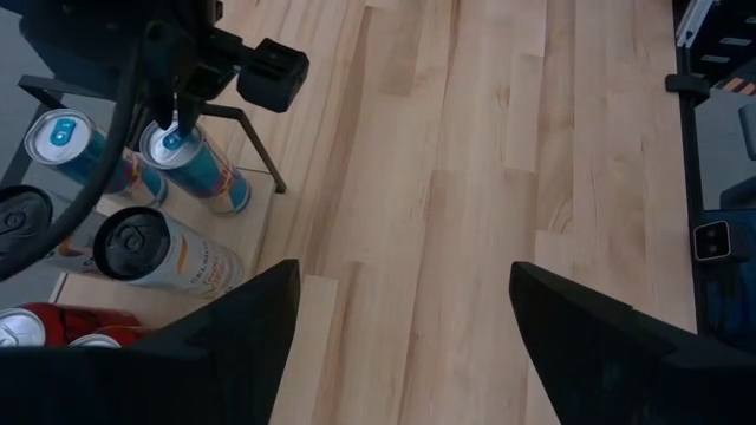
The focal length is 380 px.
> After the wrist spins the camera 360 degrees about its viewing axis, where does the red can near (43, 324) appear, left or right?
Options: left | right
left
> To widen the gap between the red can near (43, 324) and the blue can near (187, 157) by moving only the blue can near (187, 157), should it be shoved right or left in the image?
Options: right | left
right
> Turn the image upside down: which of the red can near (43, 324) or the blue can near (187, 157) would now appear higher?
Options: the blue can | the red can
the red can
